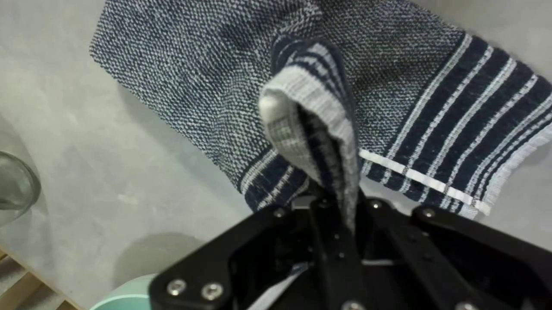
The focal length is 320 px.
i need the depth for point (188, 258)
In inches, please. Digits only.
3.8

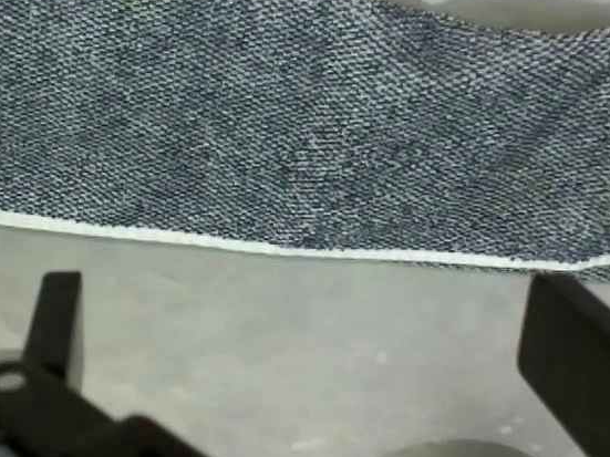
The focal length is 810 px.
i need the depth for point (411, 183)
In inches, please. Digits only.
17.1

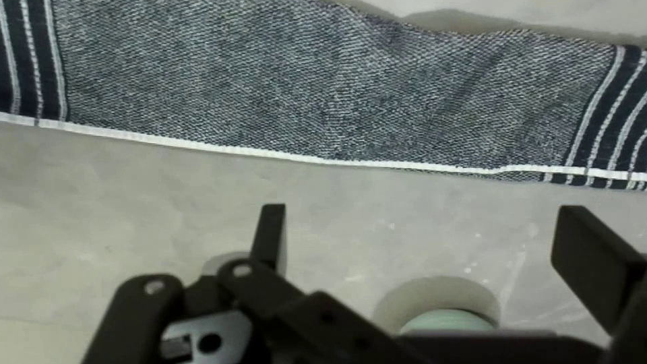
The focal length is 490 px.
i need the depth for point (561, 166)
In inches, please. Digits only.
18.3

